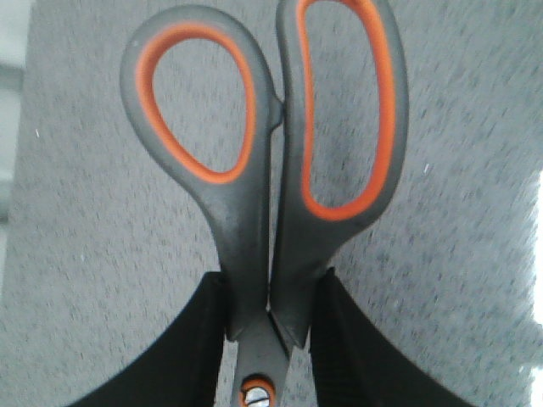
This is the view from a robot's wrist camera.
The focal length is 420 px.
The estimated depth of the point at x=64, y=135 from the camera is 40.4 cm.
For the point at x=144, y=120 versus the point at x=394, y=309, the deeper object is the point at x=394, y=309.
The camera is separated from the point at x=466, y=37 by 27.9 cm.
